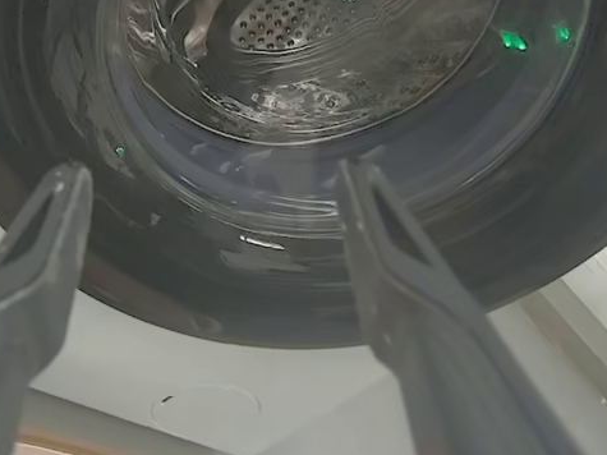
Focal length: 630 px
### More than 700mm between the camera and point <284, 32>?
no

### Which one is closer to the lens, point <257, 281> or point <169, 435>, in this image?
Going with point <257, 281>.

### Estimate depth: point <0, 101>.
Estimated at 357mm.

### Point <518, 3> or point <382, 90>, farther from camera?
Point <382, 90> is farther.

### Guess how far point <335, 309> is from the lens.
About 522mm.

